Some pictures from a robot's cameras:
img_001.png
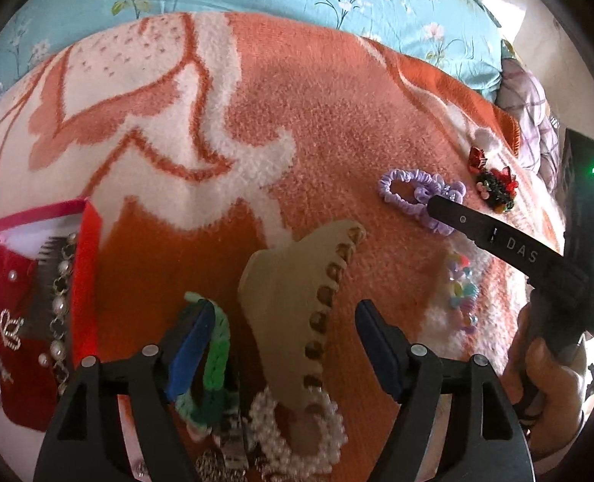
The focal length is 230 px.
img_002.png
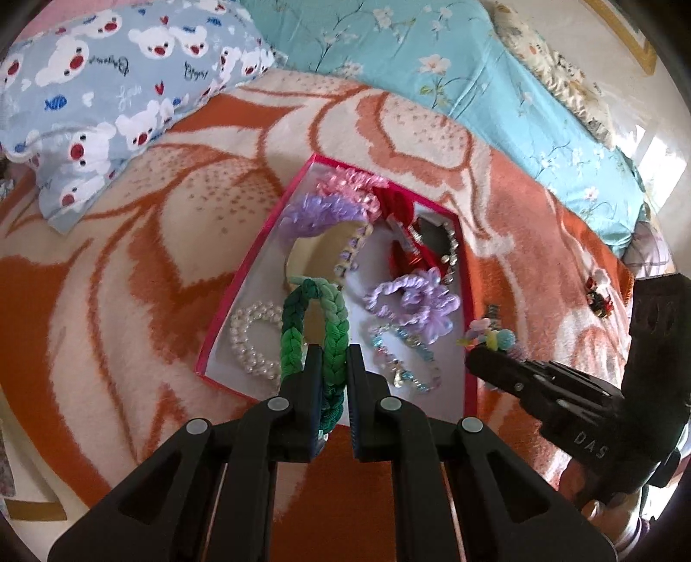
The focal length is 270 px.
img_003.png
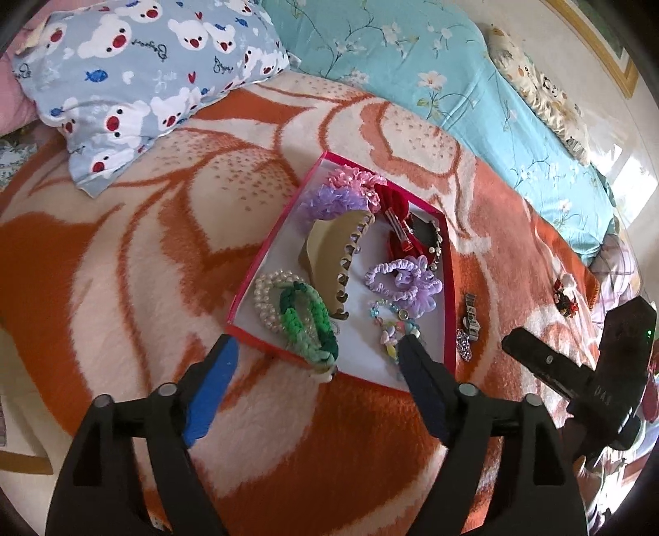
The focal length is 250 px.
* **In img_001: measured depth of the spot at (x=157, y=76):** 0.184 m
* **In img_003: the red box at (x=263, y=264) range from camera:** 0.222 m
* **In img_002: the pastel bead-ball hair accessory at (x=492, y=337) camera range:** 0.142 m
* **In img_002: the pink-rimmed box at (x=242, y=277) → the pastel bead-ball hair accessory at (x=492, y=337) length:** 0.181 m
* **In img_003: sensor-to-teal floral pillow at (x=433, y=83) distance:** 0.423 m
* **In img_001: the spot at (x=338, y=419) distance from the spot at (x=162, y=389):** 0.092 m
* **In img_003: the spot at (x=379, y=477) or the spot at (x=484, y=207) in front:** the spot at (x=379, y=477)
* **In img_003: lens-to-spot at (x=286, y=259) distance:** 0.233 m
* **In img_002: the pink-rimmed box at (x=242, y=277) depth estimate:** 0.196 m
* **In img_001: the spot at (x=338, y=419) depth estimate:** 0.098 m
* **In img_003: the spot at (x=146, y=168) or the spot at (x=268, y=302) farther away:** the spot at (x=146, y=168)
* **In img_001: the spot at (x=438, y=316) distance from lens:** 0.142 m
